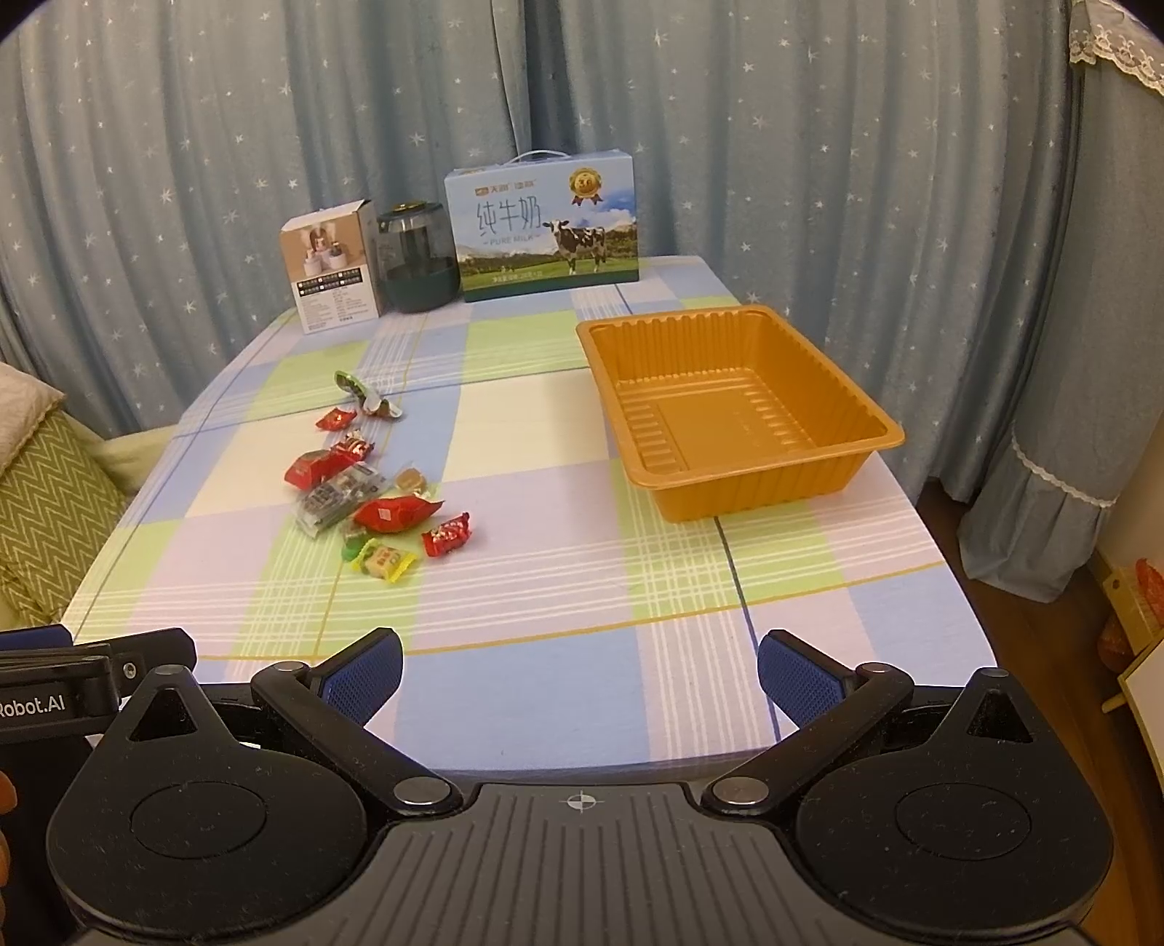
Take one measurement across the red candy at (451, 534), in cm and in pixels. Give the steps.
Real span ≈ 3.7 cm
Edges: (425, 547), (469, 526)
Span in the image = √((469 − 425)² + (547 − 526)²) = 49 px
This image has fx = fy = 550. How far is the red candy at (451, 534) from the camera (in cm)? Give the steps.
Depth = focal length × real span ÷ span in the image = 550 × 3.7 ÷ 49 = 41.5 cm
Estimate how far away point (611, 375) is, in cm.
55.6
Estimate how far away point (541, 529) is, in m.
0.415
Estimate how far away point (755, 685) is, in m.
0.298
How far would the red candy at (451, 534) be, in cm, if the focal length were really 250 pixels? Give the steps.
Depth = focal length × real span ÷ span in the image = 250 × 3.7 ÷ 49 = 18.9 cm
